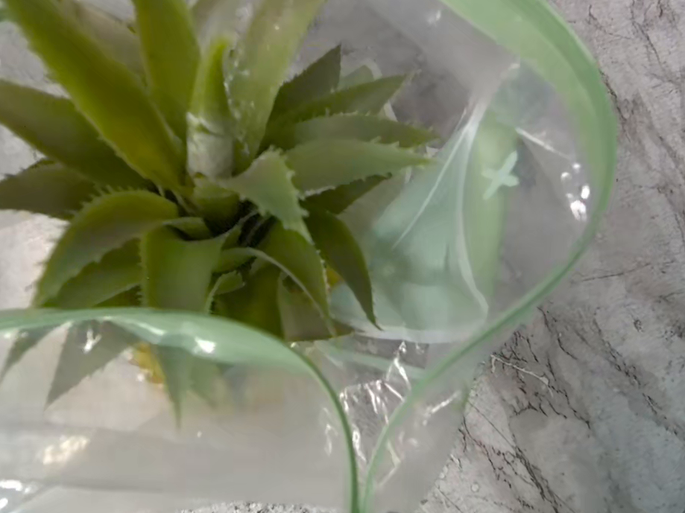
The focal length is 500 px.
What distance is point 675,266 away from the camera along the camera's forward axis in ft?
1.173

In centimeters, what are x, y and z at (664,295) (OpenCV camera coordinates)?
(23.3, 2.6, 35.2)

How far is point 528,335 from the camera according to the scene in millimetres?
339

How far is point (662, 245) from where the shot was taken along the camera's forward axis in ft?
1.183

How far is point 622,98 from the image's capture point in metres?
0.384

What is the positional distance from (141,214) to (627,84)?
1.303 feet

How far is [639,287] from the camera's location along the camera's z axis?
0.352 metres

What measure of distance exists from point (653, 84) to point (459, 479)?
320 mm

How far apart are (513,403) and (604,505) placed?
0.271 feet

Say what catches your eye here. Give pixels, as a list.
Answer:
- pineapple (196,194)

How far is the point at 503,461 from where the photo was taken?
31.9cm

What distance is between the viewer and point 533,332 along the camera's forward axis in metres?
0.340

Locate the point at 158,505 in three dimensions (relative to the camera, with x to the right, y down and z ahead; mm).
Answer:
(-108, 137, 295)

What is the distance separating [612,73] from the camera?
1.273 feet
